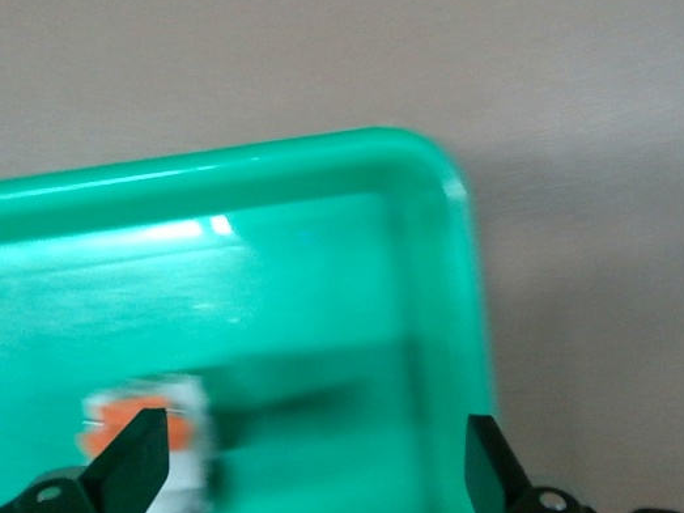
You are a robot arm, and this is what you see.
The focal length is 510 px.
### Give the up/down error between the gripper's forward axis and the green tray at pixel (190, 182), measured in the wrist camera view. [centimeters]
Moving 8.5 centimetres up aligns it.

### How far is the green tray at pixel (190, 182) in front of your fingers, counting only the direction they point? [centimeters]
I'd say 1.5 centimetres.

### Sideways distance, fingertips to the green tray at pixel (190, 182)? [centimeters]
4.4 centimetres left to line up with the green tray at pixel (190, 182).

